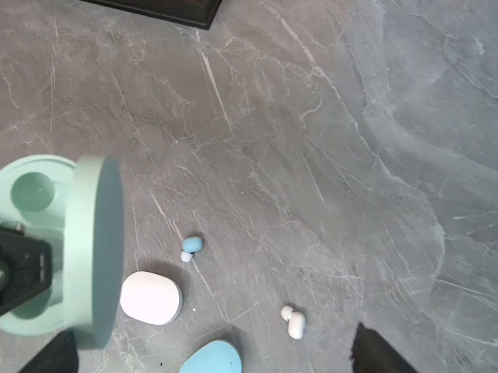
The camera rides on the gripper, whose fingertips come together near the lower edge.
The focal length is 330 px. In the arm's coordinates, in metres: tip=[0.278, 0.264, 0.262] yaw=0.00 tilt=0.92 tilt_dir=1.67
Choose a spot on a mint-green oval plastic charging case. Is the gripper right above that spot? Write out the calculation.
Mint-green oval plastic charging case: pixel (46, 192)
Where the gripper would land: (253, 335)
Offset right in the image ≈ -0.064 m
Offset up in the image ≈ 0.047 m
Image right, in the arm's axes = (cos(yaw), sin(yaw)) = (cos(0.00), sin(0.00)) = (1.000, 0.000)
Image up, in the arm's axes = (-sin(yaw), cos(yaw)) = (0.000, 1.000)
Move = offset right × image right + offset up × image up = -0.064 × (1.000, 0.000) + 0.047 × (0.000, 1.000) = (-0.064, 0.047) m
New position = tip + move = (0.278, 0.264) + (-0.064, 0.047) = (0.214, 0.311) m
Distance to move = √((-0.064)² + 0.047²) = 0.079 m
Lined up (within 0.02 m)? 0.079 ≥ 0.02, so no
